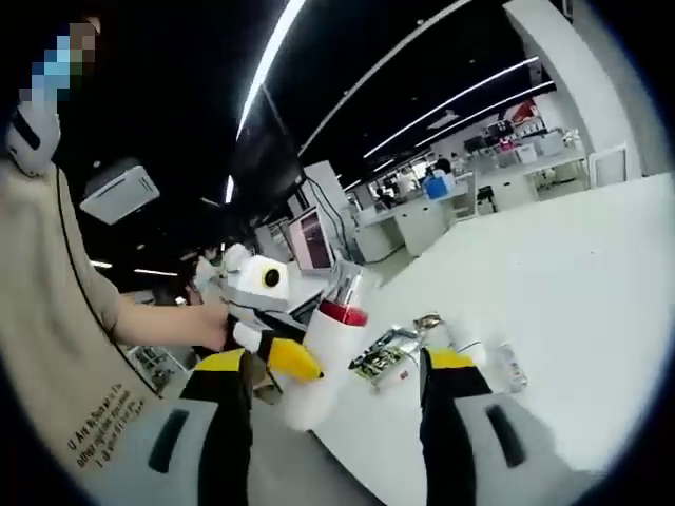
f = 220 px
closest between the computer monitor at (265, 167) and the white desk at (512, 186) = the computer monitor
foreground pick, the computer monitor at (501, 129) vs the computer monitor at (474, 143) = the computer monitor at (501, 129)
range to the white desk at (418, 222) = 289.5 centimeters
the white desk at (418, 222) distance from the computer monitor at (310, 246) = 242.7 centimeters
